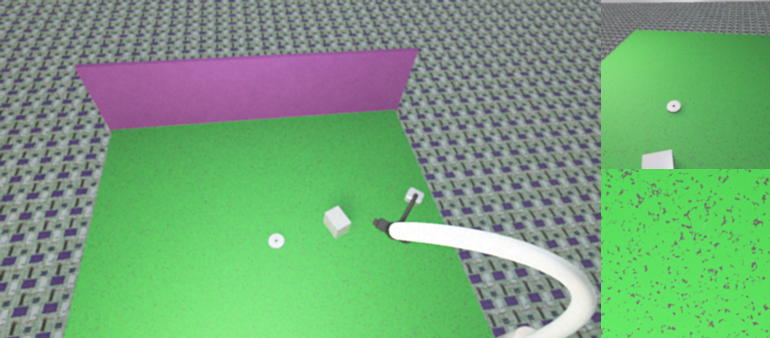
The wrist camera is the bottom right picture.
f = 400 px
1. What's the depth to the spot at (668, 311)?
Approximately 13 inches.
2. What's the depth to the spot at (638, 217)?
Approximately 13 inches.
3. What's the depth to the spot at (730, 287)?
Approximately 13 inches.
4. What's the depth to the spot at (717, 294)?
Approximately 13 inches.
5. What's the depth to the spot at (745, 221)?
Approximately 13 inches.
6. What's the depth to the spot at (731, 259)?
Approximately 13 inches.
